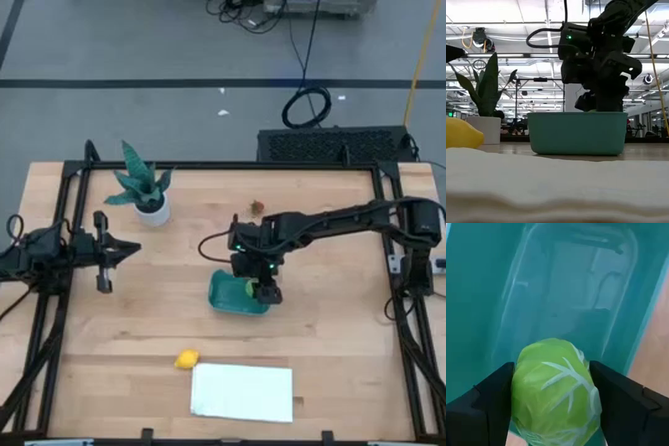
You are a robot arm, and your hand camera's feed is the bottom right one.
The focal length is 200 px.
- farther item, the spot at pixel (596, 309) vs the spot at pixel (569, 421): the spot at pixel (596, 309)
- farther item, the spot at pixel (624, 246) vs the light green ball seen at (555, 389): the spot at pixel (624, 246)
- the spot at pixel (629, 272) depth (from camera): 13.3 cm
- distance from the light green ball seen at (555, 389) to the spot at pixel (569, 421): 1.3 cm
